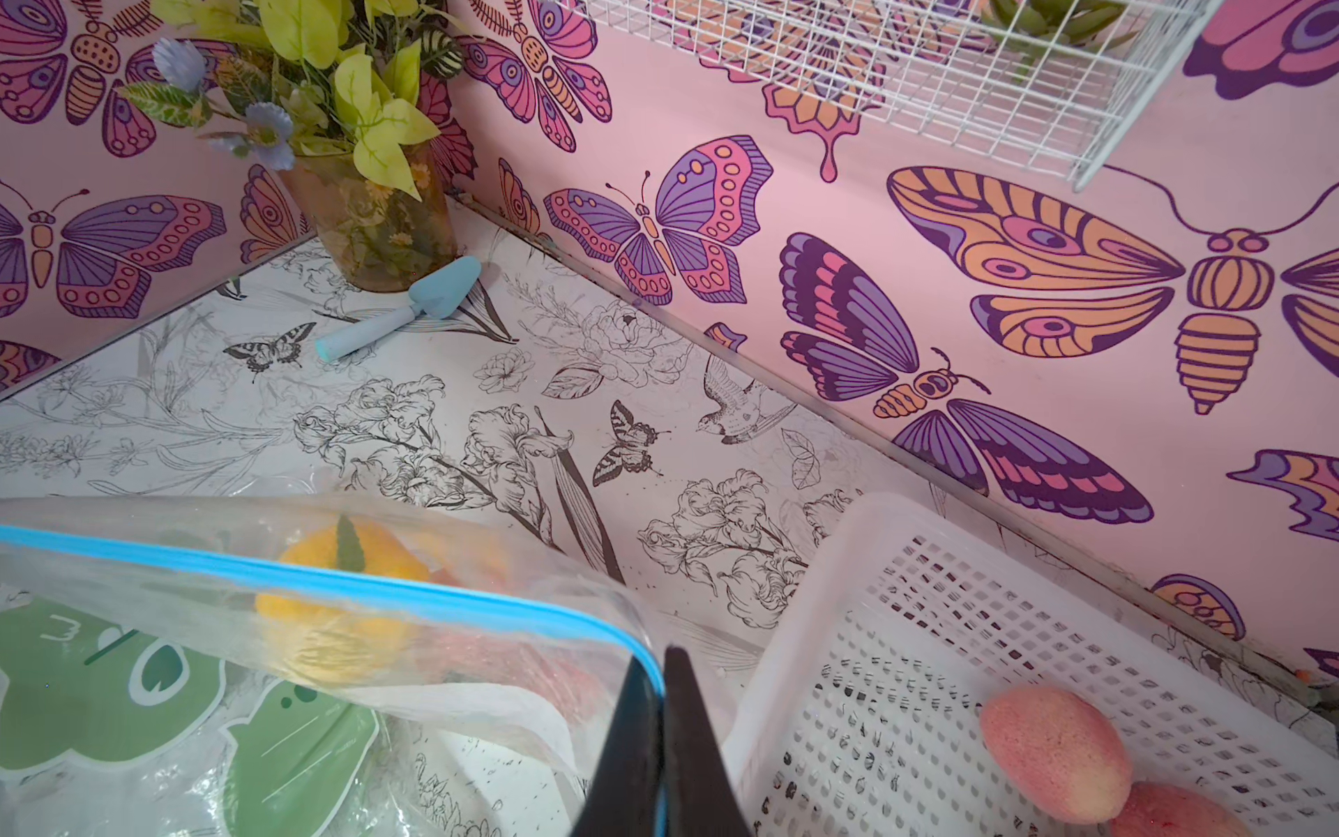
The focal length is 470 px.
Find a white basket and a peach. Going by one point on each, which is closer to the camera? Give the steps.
White basket: pixel (923, 623), depth ≈ 37.7 cm
Peach: pixel (1053, 742), depth ≈ 29.2 cm
Compare the depths: 29.2 < 37.7
Answer: peach
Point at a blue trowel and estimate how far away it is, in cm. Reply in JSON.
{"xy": [439, 291], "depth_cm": 55.9}
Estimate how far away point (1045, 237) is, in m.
0.327
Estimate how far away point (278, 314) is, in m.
0.548
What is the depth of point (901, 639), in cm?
38.1
